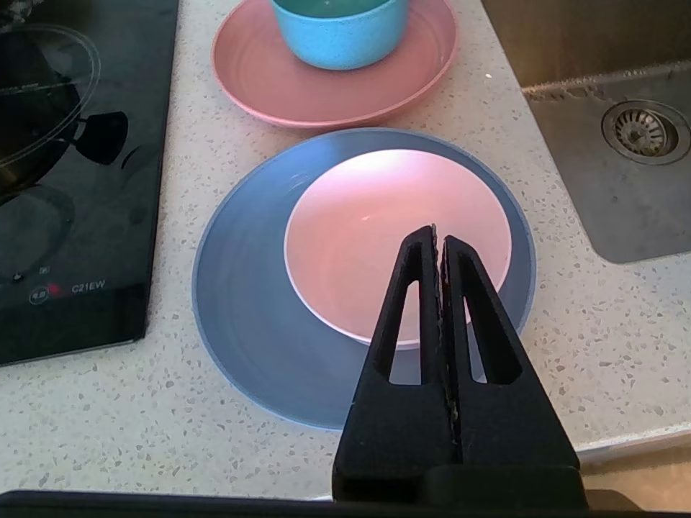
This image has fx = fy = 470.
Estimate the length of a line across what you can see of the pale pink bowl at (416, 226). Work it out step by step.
Real span ≈ 11.9 cm
Edges: (289, 279), (493, 195)
Span in pixels = sqrt((493 - 289)^2 + (279 - 195)^2) = 221 px
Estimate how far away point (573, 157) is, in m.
0.609
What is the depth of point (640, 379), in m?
0.255
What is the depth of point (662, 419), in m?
0.244
